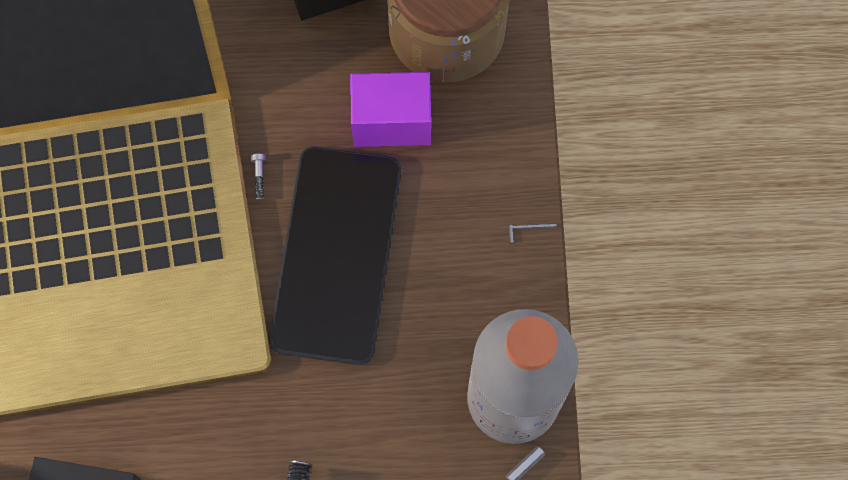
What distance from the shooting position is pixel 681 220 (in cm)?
212.7

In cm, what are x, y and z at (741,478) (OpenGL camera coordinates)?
(40.0, -30.0, -203.7)

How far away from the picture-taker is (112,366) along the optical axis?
3.709 feet

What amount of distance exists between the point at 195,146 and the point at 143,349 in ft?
0.501

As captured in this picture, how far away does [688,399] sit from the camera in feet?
6.771

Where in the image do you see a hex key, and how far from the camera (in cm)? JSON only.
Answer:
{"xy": [527, 227], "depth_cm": 116.7}

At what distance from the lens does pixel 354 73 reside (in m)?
1.201

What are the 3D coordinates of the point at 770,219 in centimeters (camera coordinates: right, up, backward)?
(45.5, 2.7, -212.7)

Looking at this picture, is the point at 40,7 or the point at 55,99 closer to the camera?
the point at 40,7

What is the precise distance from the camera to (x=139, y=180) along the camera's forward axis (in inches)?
45.88

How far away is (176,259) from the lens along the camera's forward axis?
1.150 meters

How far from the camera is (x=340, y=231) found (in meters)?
1.161

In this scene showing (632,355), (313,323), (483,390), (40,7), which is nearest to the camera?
(483,390)

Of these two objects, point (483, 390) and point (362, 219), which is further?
point (362, 219)

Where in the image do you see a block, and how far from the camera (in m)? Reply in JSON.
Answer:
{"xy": [391, 109], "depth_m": 1.138}

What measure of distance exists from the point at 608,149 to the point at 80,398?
115.9 cm

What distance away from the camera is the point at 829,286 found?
82.82 inches

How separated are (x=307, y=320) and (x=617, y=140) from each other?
3.559ft

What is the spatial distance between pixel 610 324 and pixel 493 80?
937 millimetres
